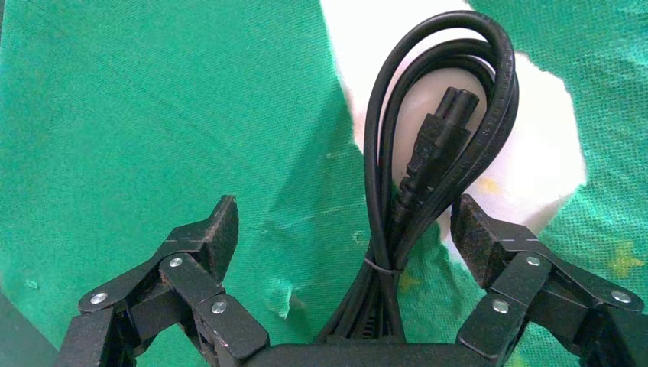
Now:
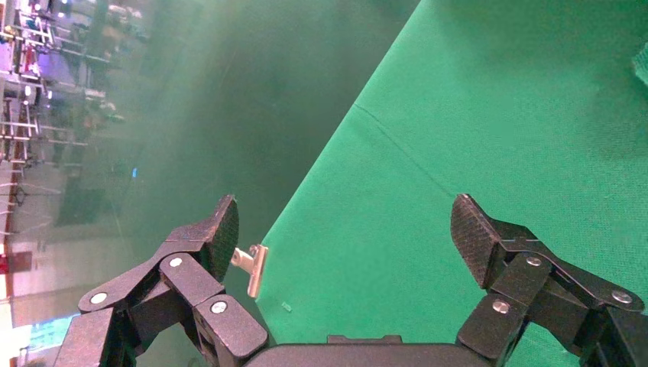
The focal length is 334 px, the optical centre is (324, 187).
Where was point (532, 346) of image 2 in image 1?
[256, 244]
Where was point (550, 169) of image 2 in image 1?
[216, 26]
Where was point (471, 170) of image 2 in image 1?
[147, 52]
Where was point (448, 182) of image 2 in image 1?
[131, 75]
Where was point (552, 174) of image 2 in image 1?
[219, 33]
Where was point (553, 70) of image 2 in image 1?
out of view
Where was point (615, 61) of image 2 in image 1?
out of view
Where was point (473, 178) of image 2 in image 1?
[152, 62]
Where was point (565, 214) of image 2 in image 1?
[243, 80]
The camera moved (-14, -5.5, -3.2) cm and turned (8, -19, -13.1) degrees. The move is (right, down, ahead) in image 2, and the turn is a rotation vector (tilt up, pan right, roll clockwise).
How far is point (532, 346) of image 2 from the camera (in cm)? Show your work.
Match in image 1: (256, 244)
Lens distortion: small
Corrected for the turn = (256, 244) rotated by (-8, 19, 13.1) degrees = (350, 287)
Shift in x = 350 - 532 = -182 px
Pixels from centre = 350 - 324 = 26 px
Depth = (focal length * move right - pixels from centre * move ahead) / shift = (334 * (-14) - 26 * (-3.2)) / (-182) = (-4676 - (-83.2)) / (-182) = -4592.8 / (-182) = 25.2 cm
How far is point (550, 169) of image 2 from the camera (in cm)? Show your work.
Match in image 1: (216, 26)
Lens distortion: small
Corrected for the turn = (216, 26) rotated by (-8, 19, 13.1) degrees = (363, 78)
Shift in x = 363 - 550 = -187 px
Pixels from centre = 363 - 324 = 39 px
Depth = (focal length * move right - pixels from centre * move ahead) / shift = (334 * (-14) - 39 * (-3.2)) / (-187) = (-4676 - (-124.8)) / (-187) = -4551.2 / (-187) = 24.3 cm
